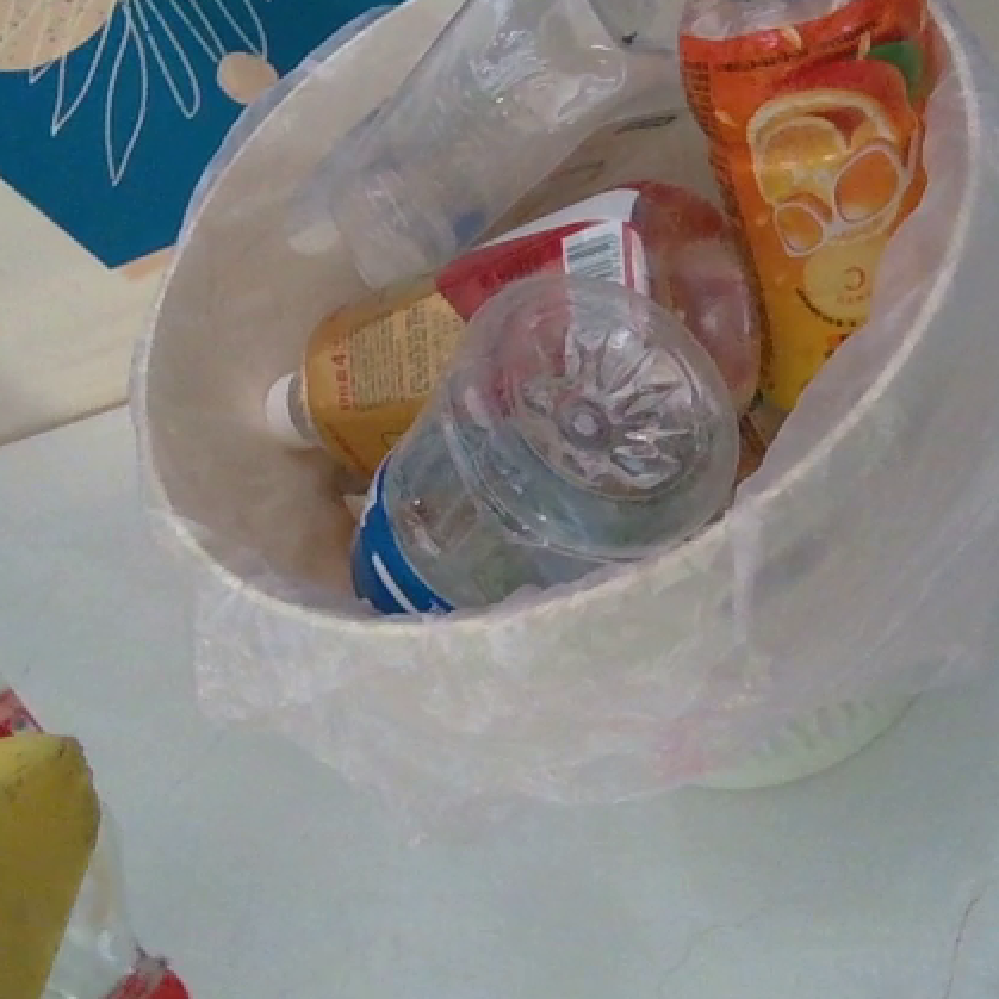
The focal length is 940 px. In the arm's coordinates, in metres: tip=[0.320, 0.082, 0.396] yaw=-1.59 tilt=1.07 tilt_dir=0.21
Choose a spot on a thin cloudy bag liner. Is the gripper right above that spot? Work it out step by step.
Thin cloudy bag liner: at (869, 568)
Spot straight below the gripper: (895, 975)
Gap right in the image ≈ 0.029 m (measured parallel to the ground, though from here the point appears left of the landing spot)
Gap up in the image ≈ 0.070 m
Image right, in the arm's axes = (cos(yaw), sin(yaw)) = (cos(-1.59), sin(-1.59)) = (-0.019, -1.000)
Image up, in the arm's axes = (-sin(yaw), cos(yaw)) = (1.000, -0.019)
Move = gap right × image right + gap up × image up = 0.029 × (-0.019, -1.000) + 0.070 × (1.000, -0.019) = (0.069, -0.030) m
Target = tip + move = (0.320, 0.082) + (0.069, -0.030) = (0.389, 0.052) m
Length of the move = √(0.069² + (-0.030)²) = 0.075 m
Lined up (within 0.02 m)? 0.075 ≥ 0.02, so no
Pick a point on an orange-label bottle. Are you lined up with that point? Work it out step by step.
Orange-label bottle: at (823, 144)
Spot straight below the gripper: (895, 975)
Gap right in the image ≈ 0.039 m (measured parallel to the ground, though from here the point appears left of the landing spot)
Gap up in the image ≈ 0.174 m
Image right, in the arm's axes = (cos(yaw), sin(yaw)) = (cos(-1.59), sin(-1.59)) = (-0.019, -1.000)
Image up, in the arm's axes = (-sin(yaw), cos(yaw)) = (1.000, -0.019)
Move = gap right × image right + gap up × image up = 0.039 × (-0.019, -1.000) + 0.174 × (1.000, -0.019) = (0.173, -0.042) m
Target = tip + move = (0.320, 0.082) + (0.173, -0.042) = (0.493, 0.040) m
Length of the move = √(0.173² + (-0.042)²) = 0.178 m
Lined up (within 0.02 m)? 0.178 ≥ 0.02, so no
